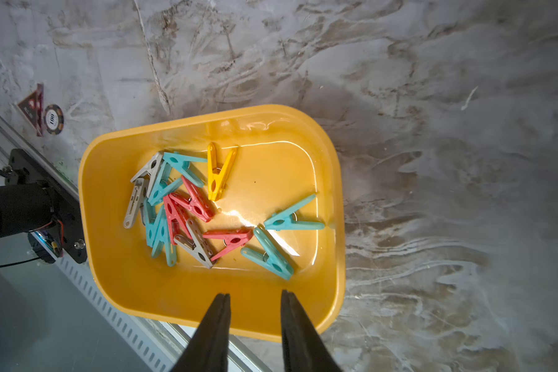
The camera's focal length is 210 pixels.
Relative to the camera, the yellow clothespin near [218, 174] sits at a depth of 21.7 centimetres.
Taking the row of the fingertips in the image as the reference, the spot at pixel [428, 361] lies below it.
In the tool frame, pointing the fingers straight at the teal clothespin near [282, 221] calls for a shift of 2.4 centimetres to the right and 3.3 centimetres down.
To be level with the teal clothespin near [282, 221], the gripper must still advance 10.5 centimetres.
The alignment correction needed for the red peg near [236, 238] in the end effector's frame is 2.3 centimetres to the left and 6.0 centimetres down.
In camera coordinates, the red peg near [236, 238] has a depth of 22.4 centimetres.
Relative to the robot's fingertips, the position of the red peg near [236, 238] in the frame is higher.
